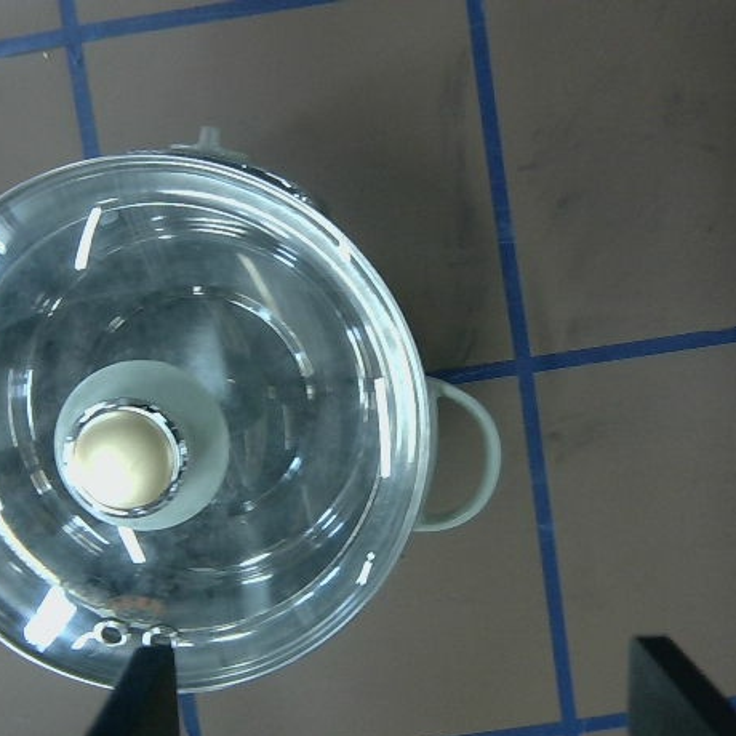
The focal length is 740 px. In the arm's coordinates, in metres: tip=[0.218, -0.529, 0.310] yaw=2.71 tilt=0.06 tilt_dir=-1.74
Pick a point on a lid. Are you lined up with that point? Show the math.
Lid: pixel (157, 439)
Going straight down, the gripper lands at: (375, 496)
Offset right in the picture ≈ -0.080 m
Offset up in the picture ≈ 0.036 m
Picture right, in the arm's axes = (cos(yaw), sin(yaw)) = (cos(2.71), sin(2.71)) = (-0.908, 0.418)
Picture up, in the arm's axes = (-sin(yaw), cos(yaw)) = (-0.418, -0.908)
Move = offset right × picture right + offset up × picture up = -0.080 × (-0.908, 0.418) + 0.036 × (-0.418, -0.908) = (0.058, -0.066) m
New position = tip + move = (0.218, -0.529) + (0.058, -0.066) = (0.276, -0.595) m
Distance to move = √(0.058² + (-0.066)²) = 0.088 m
Lined up (within 0.02 m)? 0.088 ≥ 0.02, so no
